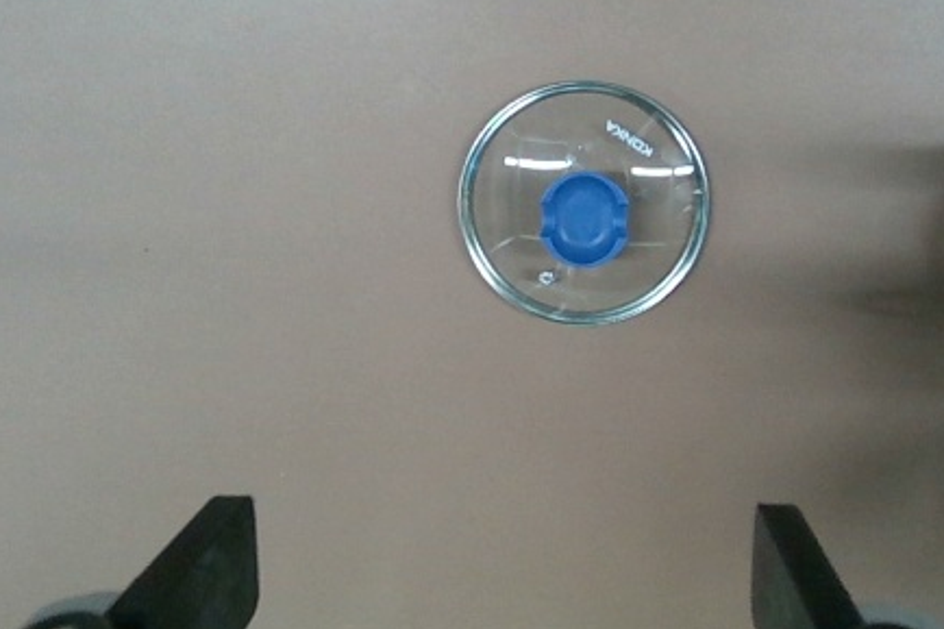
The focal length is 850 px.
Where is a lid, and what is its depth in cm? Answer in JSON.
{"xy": [584, 181], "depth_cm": 52.7}
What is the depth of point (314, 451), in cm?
63.7
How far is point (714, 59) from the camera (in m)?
0.567
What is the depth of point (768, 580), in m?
0.140
